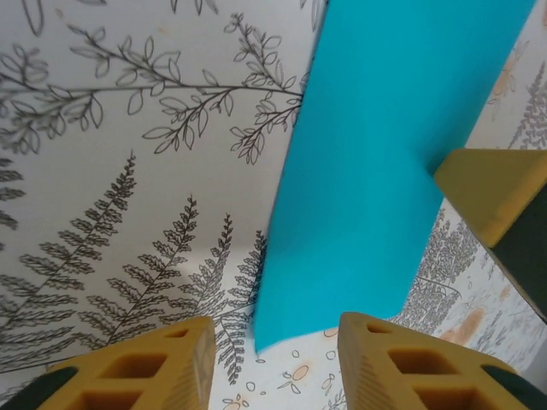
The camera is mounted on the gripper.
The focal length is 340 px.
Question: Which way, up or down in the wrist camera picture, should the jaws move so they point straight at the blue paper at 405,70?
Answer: up

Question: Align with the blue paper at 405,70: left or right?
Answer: right

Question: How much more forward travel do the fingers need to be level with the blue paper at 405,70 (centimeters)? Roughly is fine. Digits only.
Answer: 5

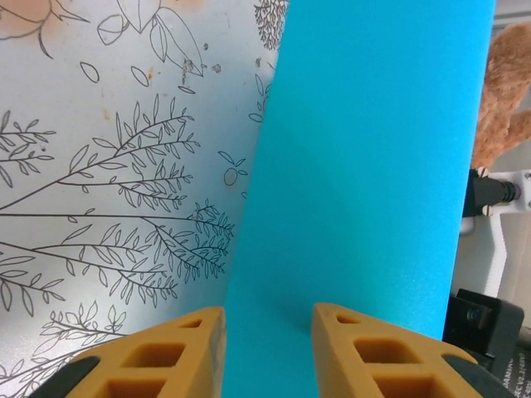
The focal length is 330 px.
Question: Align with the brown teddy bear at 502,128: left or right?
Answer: right

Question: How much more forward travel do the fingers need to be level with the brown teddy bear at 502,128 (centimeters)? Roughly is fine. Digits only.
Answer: 34

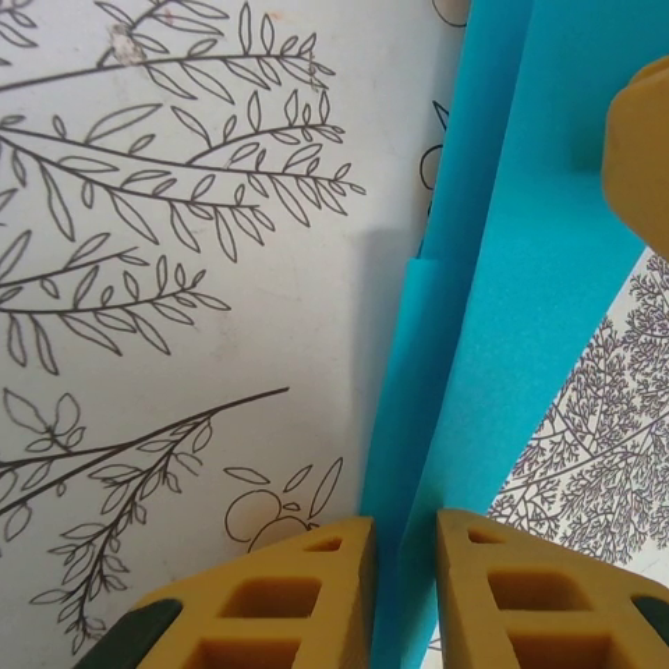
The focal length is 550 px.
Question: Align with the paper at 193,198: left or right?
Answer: left

